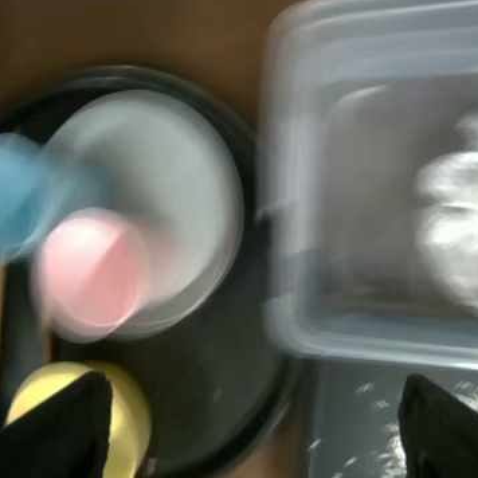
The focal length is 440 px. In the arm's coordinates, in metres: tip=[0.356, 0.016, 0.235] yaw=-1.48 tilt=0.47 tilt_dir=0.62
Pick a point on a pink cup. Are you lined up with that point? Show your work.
Pink cup: at (102, 269)
Spot straight below the gripper: (333, 273)
Gap right in the image ≈ -0.141 m
Gap up in the image ≈ 0.007 m
Image right, in the arm's axes = (cos(yaw), sin(yaw)) = (cos(-1.48), sin(-1.48)) = (0.091, -0.996)
Image up, in the arm's axes = (-sin(yaw), cos(yaw)) = (0.996, 0.091)
Move = gap right × image right + gap up × image up = -0.141 × (0.091, -0.996) + 0.007 × (0.996, 0.091) = (-0.006, 0.141) m
Target = tip + move = (0.356, 0.016) + (-0.006, 0.141) = (0.350, 0.157) m
Length of the move = √((-0.006)² + 0.141²) = 0.141 m
Lined up (within 0.02 m)? 0.141 ≥ 0.02, so no
